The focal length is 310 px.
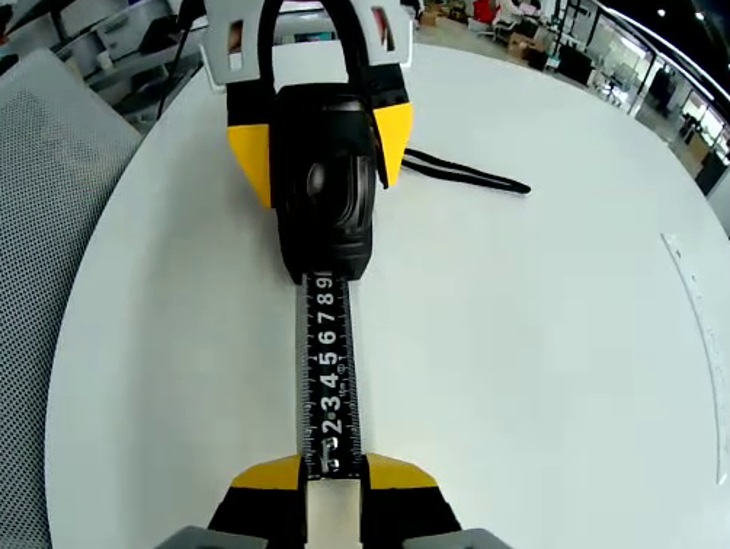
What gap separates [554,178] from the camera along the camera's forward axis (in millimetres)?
239

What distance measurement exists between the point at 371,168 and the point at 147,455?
0.172 m

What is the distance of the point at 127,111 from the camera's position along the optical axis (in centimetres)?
95.6

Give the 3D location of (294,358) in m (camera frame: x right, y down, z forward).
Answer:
(-0.033, 0.039, 0.138)

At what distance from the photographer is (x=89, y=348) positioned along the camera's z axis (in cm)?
12.8

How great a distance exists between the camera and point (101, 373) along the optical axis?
121 mm

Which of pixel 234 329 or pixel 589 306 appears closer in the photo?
pixel 234 329

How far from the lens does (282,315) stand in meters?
0.150

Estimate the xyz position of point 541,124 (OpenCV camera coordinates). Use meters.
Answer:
(0.220, -0.191, 0.303)

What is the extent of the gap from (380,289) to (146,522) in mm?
176

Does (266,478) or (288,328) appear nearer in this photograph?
(266,478)

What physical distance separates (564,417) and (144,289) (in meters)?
0.256

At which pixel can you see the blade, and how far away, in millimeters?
(327, 377), 124 millimeters

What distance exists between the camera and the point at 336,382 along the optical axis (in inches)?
4.84

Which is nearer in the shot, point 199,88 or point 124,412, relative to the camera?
point 124,412

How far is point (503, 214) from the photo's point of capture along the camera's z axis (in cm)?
20.1

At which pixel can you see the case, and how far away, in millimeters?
[325, 195], 121 millimeters

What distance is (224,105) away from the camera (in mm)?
276

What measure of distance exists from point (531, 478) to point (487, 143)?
10.37 inches
